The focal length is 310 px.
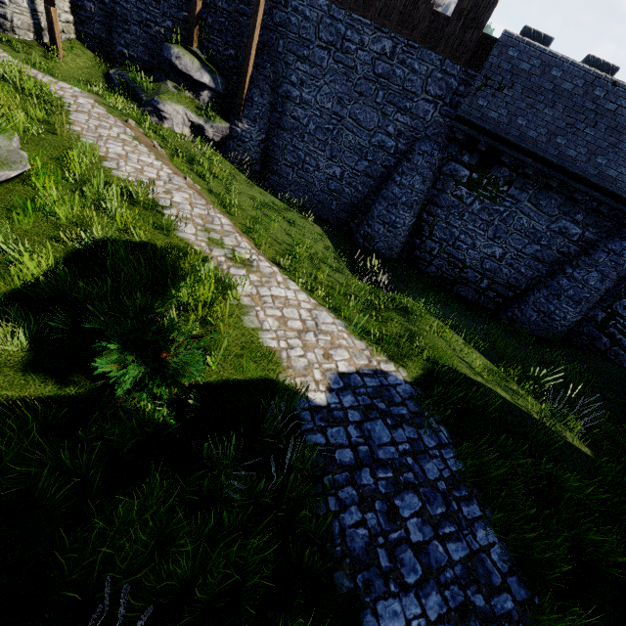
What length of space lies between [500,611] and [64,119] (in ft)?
44.5

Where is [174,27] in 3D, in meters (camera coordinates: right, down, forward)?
(-6.20, -12.78, 14.03)

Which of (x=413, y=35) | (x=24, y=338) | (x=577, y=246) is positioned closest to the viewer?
(x=24, y=338)

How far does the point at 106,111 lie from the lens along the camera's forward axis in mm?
10781

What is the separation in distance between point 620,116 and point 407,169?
6.84 m

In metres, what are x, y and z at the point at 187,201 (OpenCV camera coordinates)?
(-3.36, -2.97, 8.38)

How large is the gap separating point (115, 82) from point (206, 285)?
15.2m

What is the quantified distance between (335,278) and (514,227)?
8.78m

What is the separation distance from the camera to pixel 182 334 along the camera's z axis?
5.09 meters

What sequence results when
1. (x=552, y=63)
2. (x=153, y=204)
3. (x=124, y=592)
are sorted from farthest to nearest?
1. (x=552, y=63)
2. (x=153, y=204)
3. (x=124, y=592)

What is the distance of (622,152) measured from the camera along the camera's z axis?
10664mm

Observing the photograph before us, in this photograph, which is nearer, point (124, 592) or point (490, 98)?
point (124, 592)

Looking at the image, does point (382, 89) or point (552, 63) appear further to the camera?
point (382, 89)

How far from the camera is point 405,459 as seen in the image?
5.11m

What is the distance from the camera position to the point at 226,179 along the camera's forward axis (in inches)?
485

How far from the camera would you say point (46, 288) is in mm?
4742

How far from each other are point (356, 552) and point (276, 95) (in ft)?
57.0

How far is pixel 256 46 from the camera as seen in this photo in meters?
14.2

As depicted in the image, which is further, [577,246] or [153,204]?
[577,246]

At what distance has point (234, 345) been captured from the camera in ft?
18.1

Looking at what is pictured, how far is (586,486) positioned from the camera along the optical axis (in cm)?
610

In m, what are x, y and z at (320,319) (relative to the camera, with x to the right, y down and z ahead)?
(0.16, 0.14, 6.95)

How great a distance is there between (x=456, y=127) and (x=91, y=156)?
1253 centimetres
